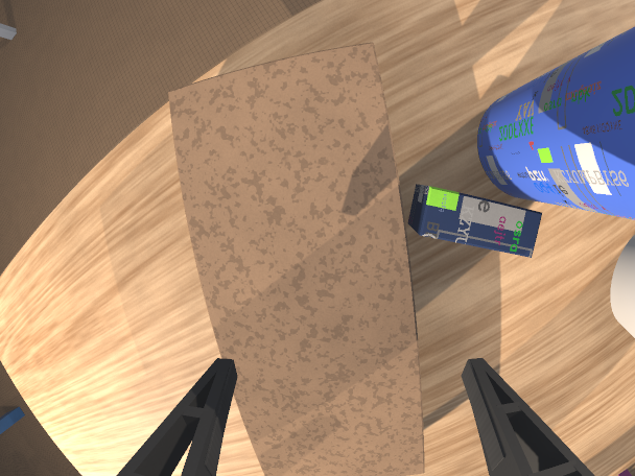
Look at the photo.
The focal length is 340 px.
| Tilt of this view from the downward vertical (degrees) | 13 |
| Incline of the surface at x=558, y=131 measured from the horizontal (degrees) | 90 |
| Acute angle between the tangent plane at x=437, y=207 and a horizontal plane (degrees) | 0 |
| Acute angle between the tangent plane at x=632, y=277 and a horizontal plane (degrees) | 83 |
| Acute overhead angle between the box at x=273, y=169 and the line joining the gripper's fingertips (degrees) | 79 |
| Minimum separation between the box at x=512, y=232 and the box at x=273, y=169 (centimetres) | 0.5 |
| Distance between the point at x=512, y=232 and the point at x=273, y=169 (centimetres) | 9.8 |
